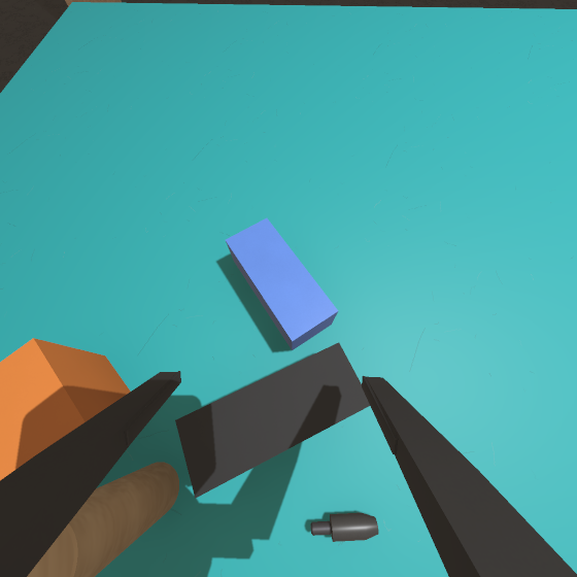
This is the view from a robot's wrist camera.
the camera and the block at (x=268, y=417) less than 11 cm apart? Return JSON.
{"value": false}

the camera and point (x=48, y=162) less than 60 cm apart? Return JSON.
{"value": true}

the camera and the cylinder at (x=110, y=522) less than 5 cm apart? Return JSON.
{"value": false}

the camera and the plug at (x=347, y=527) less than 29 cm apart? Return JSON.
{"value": true}

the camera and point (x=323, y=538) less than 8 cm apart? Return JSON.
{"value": false}

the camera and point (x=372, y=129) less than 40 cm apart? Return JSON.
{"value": true}

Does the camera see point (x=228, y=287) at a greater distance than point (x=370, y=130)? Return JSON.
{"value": false}

